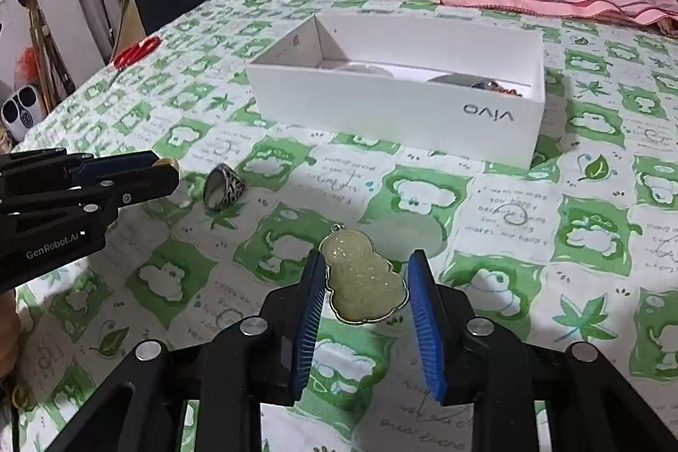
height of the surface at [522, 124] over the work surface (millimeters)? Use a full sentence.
Measured up from the work surface, the surface at [522, 124] is at 28 millimetres.
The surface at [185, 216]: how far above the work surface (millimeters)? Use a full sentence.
The surface at [185, 216] is 0 millimetres above the work surface.
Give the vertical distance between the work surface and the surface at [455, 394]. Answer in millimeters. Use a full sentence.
Measured up from the work surface, the surface at [455, 394] is at 56 millimetres.
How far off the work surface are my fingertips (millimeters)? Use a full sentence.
To bring its tips level with the work surface, the hand must descend 18 millimetres.
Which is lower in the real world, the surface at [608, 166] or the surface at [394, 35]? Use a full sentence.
The one that's lower is the surface at [608, 166].
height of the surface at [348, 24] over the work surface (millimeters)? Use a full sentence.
The surface at [348, 24] is 33 millimetres above the work surface.
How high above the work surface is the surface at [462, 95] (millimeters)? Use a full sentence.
The surface at [462, 95] is 38 millimetres above the work surface.
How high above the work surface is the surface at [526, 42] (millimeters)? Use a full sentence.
Measured up from the work surface, the surface at [526, 42] is at 34 millimetres.
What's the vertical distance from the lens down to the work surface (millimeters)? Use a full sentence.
The camera is 135 millimetres above the work surface.
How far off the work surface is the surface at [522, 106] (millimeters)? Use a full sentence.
Measured up from the work surface, the surface at [522, 106] is at 38 millimetres.
